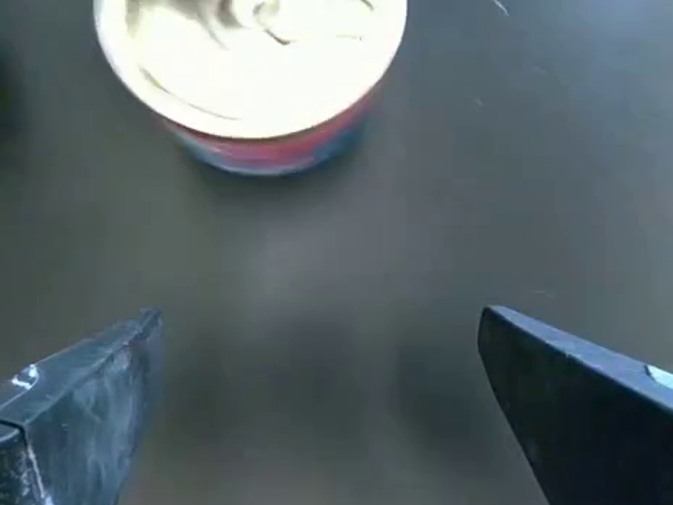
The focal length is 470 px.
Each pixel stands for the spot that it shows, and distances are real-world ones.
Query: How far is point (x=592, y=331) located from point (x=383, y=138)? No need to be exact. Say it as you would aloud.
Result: Ten centimetres.
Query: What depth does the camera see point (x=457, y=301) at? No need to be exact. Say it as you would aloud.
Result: Seventeen centimetres.
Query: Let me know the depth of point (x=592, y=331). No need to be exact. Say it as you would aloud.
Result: Seventeen centimetres.
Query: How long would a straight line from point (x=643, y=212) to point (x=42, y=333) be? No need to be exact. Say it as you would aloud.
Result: Twenty-two centimetres.
